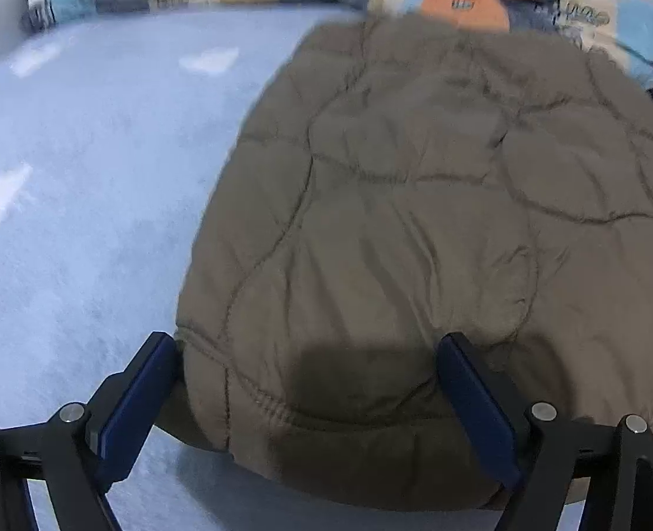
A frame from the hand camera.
Of the two, the brown quilted puffer jacket near (458, 208) and pixel (380, 40), which is closest to the camera? The brown quilted puffer jacket near (458, 208).
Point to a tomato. I don't see a tomato.
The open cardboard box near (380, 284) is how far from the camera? I can't spot any open cardboard box.
Any light-blue bed sheet in view? Write 1 for yes and 0 for no. 1
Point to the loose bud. The camera can't see the loose bud from here.
